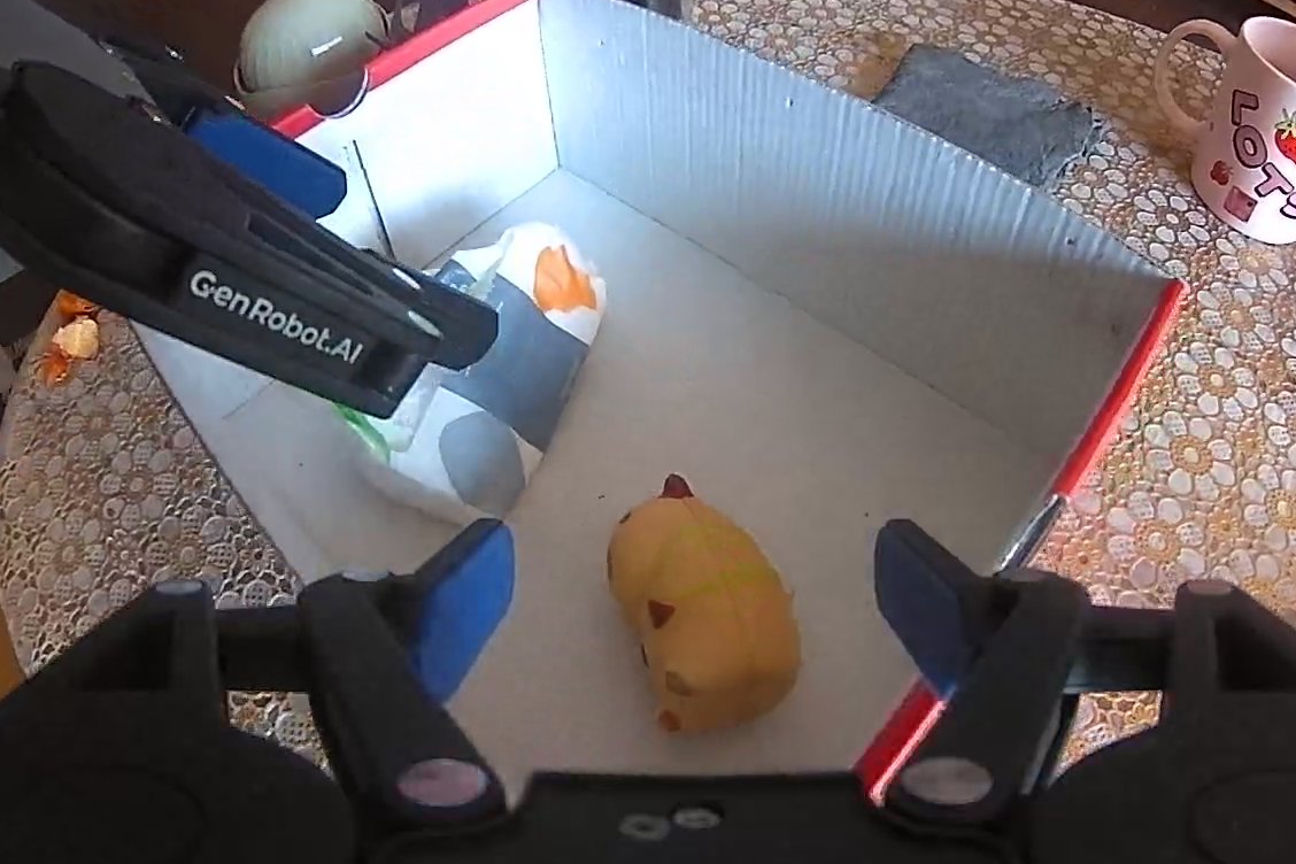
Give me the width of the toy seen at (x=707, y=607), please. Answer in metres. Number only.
0.044
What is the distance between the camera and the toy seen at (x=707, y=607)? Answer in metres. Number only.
0.222
